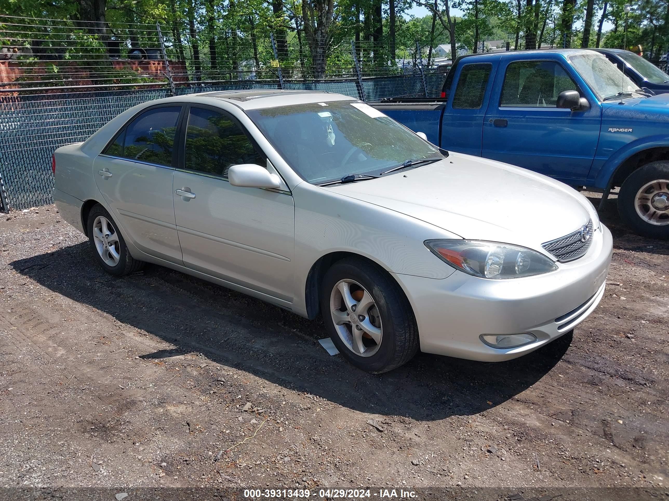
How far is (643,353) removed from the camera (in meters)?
3.72

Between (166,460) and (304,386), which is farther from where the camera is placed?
(304,386)

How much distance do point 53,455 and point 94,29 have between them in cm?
1185

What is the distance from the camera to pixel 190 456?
2941 millimetres

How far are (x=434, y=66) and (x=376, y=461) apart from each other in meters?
16.8

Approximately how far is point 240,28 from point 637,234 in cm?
2144

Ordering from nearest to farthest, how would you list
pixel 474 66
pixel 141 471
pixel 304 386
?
pixel 141 471 → pixel 304 386 → pixel 474 66

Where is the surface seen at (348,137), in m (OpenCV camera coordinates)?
(0.11, -0.87, 4.31)

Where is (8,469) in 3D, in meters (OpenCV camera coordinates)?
(-1.69, 1.14, 2.91)

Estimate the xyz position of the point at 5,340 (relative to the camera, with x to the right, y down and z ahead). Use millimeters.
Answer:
(-2585, 704, 4395)

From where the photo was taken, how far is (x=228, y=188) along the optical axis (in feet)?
13.5

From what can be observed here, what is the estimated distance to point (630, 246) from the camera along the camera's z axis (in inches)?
231

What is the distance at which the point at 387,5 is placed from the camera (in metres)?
33.5

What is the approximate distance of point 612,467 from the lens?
2711 mm

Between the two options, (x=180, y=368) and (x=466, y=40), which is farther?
(x=466, y=40)

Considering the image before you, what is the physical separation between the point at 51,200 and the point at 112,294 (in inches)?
180

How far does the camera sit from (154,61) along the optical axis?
1127 centimetres

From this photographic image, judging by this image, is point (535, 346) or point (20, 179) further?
point (20, 179)

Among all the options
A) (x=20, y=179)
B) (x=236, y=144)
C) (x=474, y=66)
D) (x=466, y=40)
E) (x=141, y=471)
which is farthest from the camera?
(x=466, y=40)

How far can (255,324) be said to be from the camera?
4.45 metres

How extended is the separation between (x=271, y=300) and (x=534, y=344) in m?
1.86

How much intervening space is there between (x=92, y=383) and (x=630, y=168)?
5764mm

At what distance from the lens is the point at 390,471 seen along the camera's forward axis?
9.05 ft
